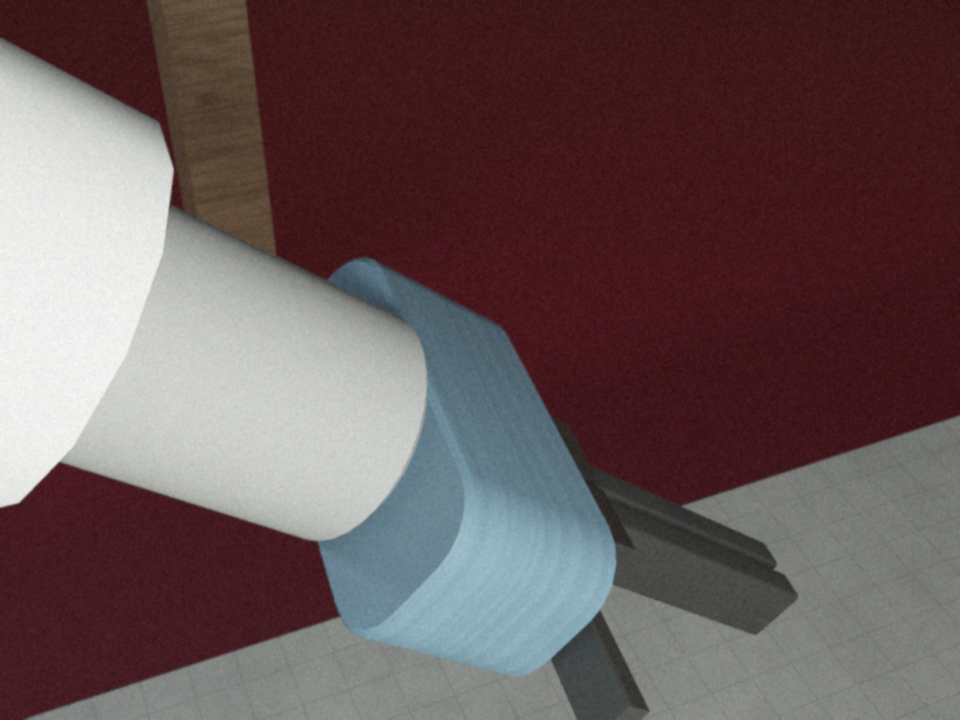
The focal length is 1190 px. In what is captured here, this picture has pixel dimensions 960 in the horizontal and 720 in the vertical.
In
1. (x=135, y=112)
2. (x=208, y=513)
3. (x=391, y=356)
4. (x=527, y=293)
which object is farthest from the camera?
(x=527, y=293)

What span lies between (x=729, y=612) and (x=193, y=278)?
0.192 m

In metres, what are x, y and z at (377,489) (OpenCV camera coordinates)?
(-0.020, 0.025, 0.232)

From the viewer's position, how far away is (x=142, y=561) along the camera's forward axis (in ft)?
6.141

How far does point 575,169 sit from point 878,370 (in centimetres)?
87.8

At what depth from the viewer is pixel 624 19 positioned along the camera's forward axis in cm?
338.1

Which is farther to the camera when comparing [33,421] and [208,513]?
[208,513]

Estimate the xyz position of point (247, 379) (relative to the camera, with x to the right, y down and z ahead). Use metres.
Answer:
(-0.041, 0.003, 0.209)

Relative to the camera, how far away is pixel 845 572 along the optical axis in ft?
2.534

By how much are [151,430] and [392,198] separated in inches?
98.21

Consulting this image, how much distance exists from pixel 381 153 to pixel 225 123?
2.790ft

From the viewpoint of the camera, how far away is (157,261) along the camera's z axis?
0.185 meters

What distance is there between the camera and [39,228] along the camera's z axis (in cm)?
17.3

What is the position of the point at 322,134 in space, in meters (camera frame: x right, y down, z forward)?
(-0.380, -0.544, 2.875)

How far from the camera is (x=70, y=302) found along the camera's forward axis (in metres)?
0.176

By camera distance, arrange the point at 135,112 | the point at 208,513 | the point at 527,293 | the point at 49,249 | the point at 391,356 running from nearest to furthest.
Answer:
the point at 49,249, the point at 135,112, the point at 391,356, the point at 208,513, the point at 527,293

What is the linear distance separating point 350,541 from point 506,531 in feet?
0.118

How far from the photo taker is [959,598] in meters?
0.758

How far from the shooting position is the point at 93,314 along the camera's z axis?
17.8 centimetres

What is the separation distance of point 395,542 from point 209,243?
67mm

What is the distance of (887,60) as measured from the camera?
3.209 m

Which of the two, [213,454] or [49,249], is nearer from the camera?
[49,249]

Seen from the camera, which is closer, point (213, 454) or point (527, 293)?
point (213, 454)
